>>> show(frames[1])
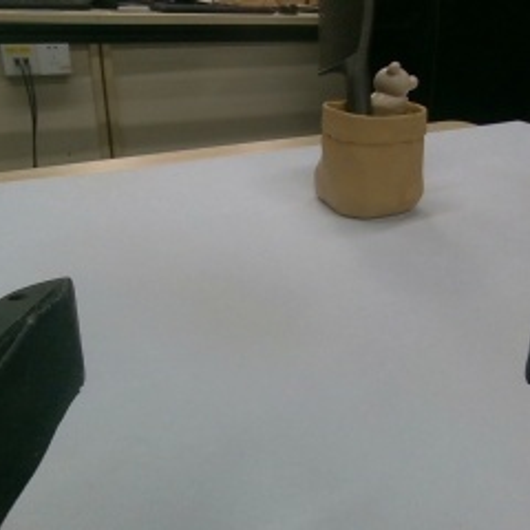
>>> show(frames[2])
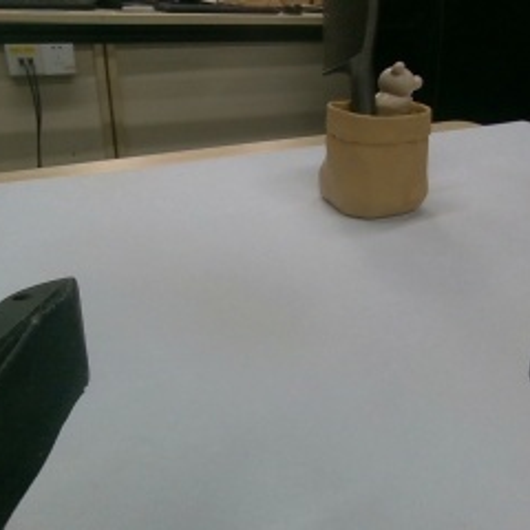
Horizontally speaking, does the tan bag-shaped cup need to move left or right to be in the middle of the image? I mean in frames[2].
left
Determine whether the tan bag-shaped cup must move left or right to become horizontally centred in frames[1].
left
